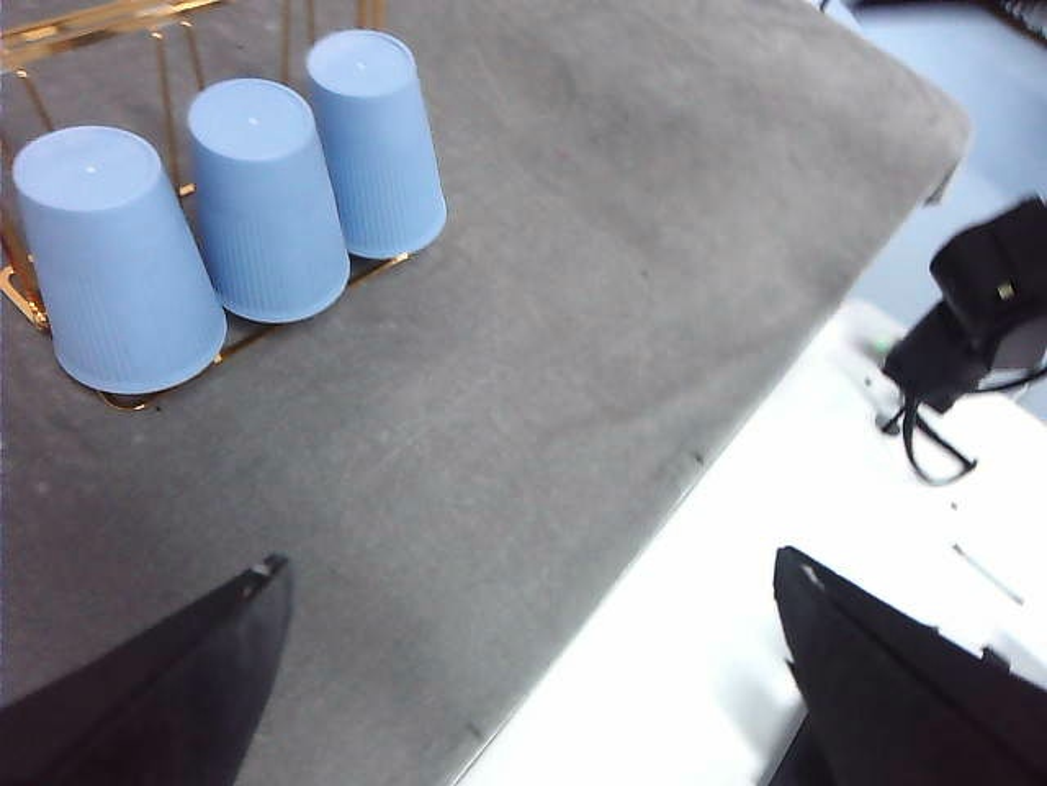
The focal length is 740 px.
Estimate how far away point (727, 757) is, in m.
0.390
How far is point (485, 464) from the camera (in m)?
0.454
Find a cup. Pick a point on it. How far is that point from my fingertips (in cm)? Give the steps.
Where the fingertips would meet: pixel (541, 572), depth ≈ 12.3 cm
Cup: pixel (136, 318), depth ≈ 34.7 cm
Ahead = object depth − fingertip depth = 34.7 − 12.3 = 22.4 cm
Right of the fingertips ≈ -18.6 cm
Down from the fingertips ≈ -6.5 cm
Distance = √(ahead² + right² + down²) = √(22.4² + (-18.6)² + (-6.5)²) = 29.8 cm
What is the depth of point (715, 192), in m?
0.655
